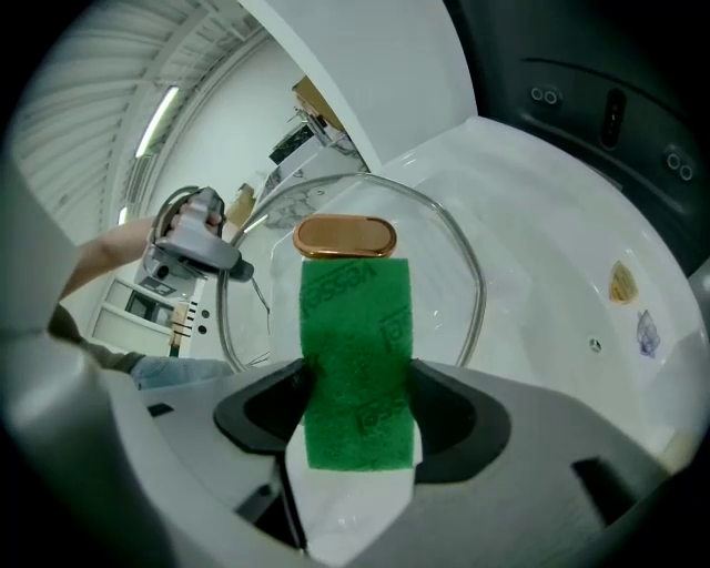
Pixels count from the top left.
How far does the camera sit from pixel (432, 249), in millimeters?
about 220 mm
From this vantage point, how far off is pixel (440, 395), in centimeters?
about 6.7 cm
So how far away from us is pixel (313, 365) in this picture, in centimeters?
about 9.9 cm
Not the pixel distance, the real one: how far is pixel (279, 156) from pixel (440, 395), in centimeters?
about 156.0 cm
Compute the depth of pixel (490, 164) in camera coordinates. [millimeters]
about 166 mm
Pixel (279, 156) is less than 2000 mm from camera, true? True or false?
true
